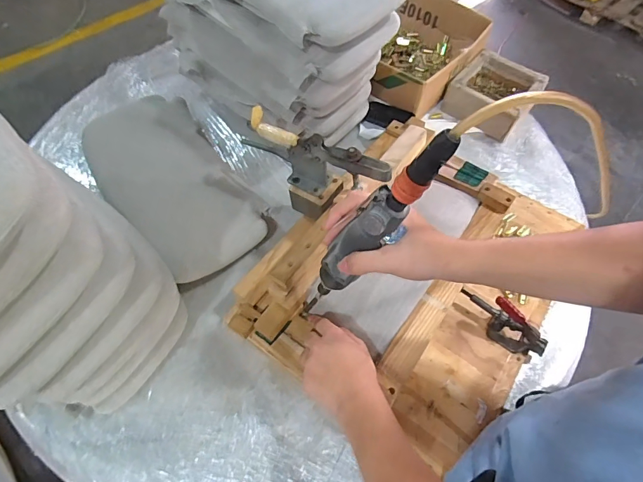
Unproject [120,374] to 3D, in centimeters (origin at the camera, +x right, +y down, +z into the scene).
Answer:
(-26.4, 17.5, 51.2)

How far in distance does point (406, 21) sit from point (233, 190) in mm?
691

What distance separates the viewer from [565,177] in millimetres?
827

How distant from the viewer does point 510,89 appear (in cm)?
91.2

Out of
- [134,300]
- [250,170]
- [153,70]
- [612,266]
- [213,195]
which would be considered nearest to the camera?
[612,266]

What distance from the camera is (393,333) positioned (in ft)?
1.93

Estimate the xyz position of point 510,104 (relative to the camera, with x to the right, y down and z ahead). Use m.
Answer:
(0.140, -0.102, 0.290)

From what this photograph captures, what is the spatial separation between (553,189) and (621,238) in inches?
19.23

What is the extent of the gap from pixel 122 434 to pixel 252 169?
1.767 feet

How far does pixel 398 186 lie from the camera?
0.35 meters

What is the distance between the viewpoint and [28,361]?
1.177 ft

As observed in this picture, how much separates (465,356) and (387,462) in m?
0.28

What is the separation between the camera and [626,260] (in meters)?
0.36

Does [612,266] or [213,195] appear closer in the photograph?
[612,266]

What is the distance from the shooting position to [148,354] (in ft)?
1.84

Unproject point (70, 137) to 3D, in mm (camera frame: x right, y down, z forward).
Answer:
(-577, -236, 893)

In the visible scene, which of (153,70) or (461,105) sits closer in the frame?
(461,105)

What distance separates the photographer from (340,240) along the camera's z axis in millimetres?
434

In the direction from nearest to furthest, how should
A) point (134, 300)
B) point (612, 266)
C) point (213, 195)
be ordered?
point (612, 266) < point (134, 300) < point (213, 195)

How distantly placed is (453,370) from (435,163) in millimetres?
406

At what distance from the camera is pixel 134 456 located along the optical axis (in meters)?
0.55

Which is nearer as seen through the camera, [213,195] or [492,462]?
[492,462]

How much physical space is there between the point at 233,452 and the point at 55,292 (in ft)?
1.14
